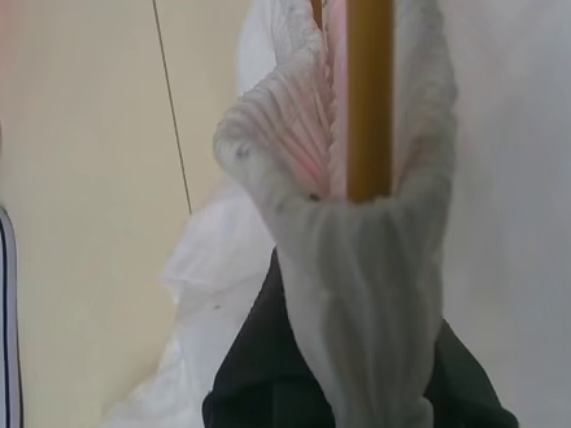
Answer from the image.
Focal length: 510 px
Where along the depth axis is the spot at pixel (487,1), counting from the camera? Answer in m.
Roughly 0.185 meters.
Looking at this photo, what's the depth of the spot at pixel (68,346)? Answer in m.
Roughly 0.366 meters.
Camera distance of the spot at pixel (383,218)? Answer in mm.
Roughly 64 millimeters.
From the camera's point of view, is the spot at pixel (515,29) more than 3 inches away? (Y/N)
Y.
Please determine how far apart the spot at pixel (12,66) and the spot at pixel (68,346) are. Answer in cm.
Roughly 23.4 centimeters.
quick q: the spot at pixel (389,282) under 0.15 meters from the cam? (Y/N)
Y.
